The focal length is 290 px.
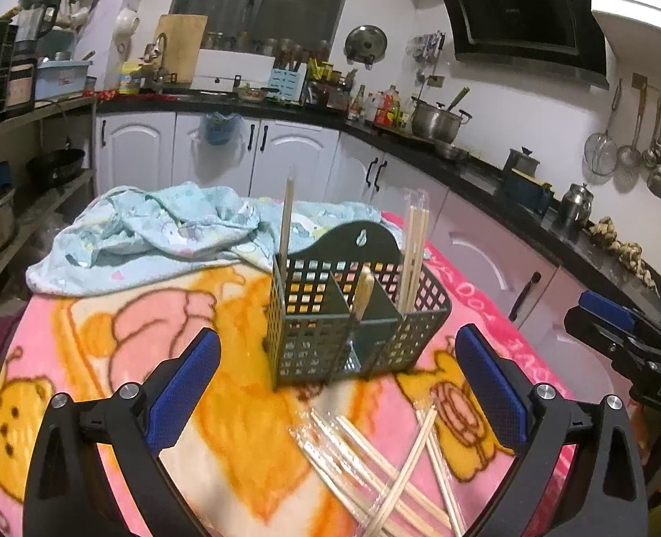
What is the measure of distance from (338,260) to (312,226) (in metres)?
0.257

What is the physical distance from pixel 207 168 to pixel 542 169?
1.508 m

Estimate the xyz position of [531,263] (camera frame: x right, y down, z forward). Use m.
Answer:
(0.433, -0.005, 0.514)

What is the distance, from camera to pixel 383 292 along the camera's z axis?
0.954 feet

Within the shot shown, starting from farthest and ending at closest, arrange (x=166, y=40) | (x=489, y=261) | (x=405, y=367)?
1. (x=166, y=40)
2. (x=489, y=261)
3. (x=405, y=367)

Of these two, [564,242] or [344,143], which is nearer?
[564,242]

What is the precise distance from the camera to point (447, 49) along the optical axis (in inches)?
49.92

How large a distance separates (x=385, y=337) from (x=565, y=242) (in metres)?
0.453

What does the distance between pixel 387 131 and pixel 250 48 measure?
3.740ft

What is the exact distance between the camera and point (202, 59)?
129.4 cm

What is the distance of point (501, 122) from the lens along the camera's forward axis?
1.048 meters

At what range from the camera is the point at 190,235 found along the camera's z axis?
42.1 centimetres

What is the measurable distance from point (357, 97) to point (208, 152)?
105.0cm

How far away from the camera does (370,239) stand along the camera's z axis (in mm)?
293

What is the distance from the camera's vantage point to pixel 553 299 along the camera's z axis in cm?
46.1

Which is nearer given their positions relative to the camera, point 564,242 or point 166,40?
point 564,242

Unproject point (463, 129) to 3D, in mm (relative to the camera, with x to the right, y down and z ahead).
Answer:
(705, -727, 1280)

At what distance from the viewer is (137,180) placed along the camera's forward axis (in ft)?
3.689

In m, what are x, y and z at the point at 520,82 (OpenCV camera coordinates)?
(0.876, -0.839, 0.899)

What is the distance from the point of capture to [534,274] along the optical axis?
0.501 meters

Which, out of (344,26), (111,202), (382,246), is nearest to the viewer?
(382,246)

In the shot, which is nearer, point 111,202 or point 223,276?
point 223,276

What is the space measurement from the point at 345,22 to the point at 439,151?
4.421ft
